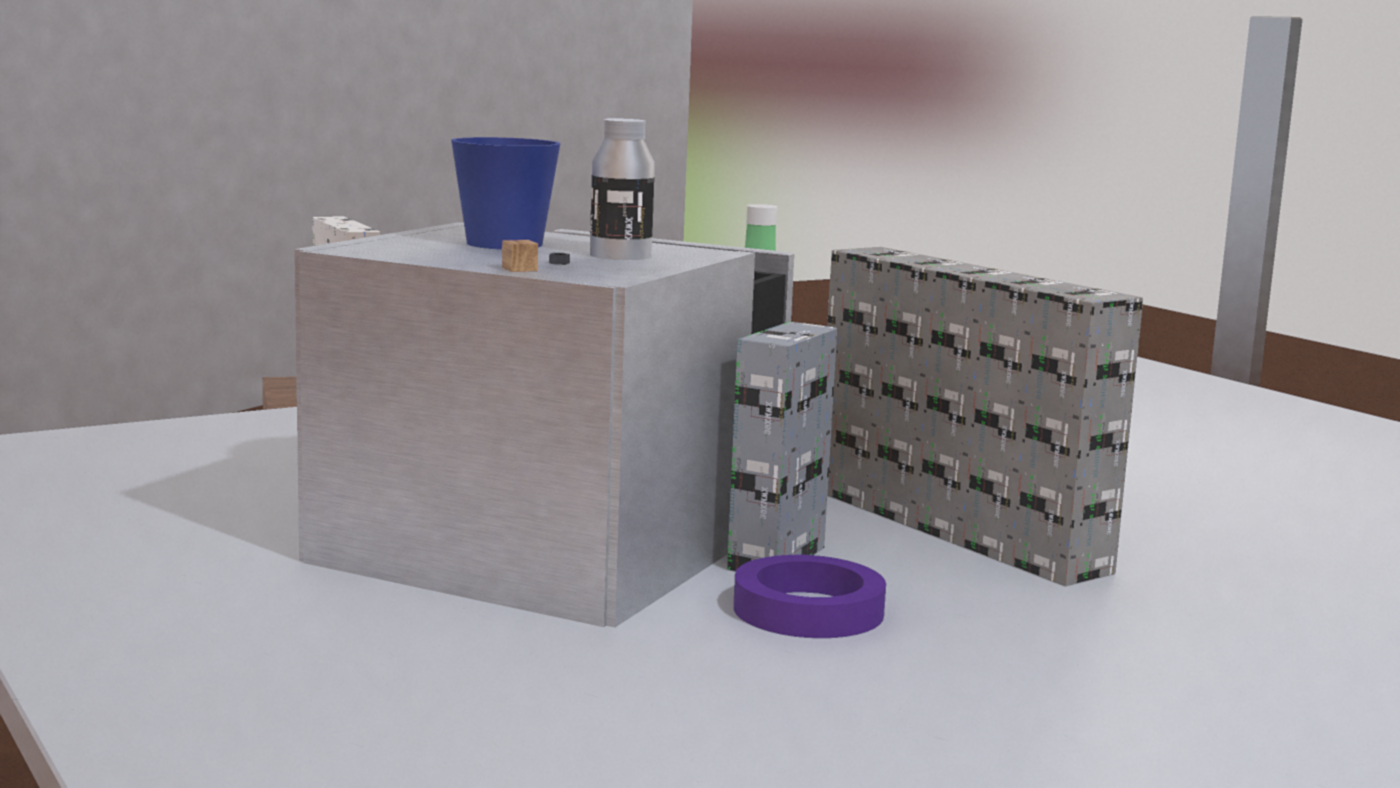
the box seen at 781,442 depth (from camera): 1.2 metres
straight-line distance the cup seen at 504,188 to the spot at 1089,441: 0.5 metres
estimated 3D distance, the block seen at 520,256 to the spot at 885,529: 0.4 metres
